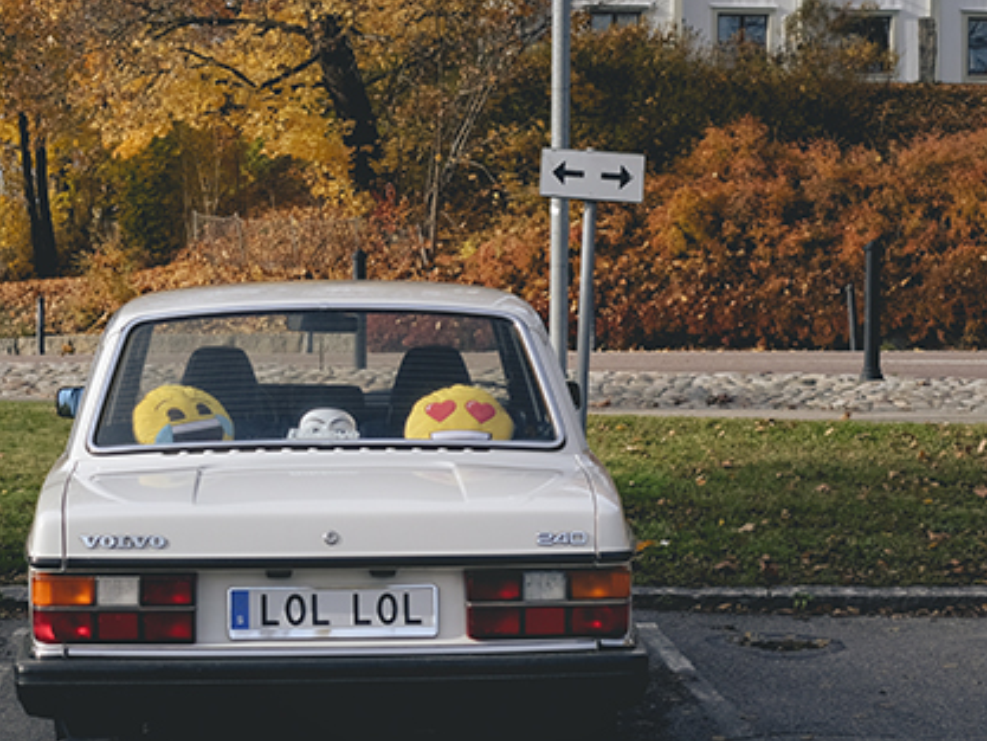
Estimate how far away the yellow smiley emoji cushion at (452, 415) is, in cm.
605.3
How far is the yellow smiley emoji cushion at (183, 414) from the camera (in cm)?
602.3
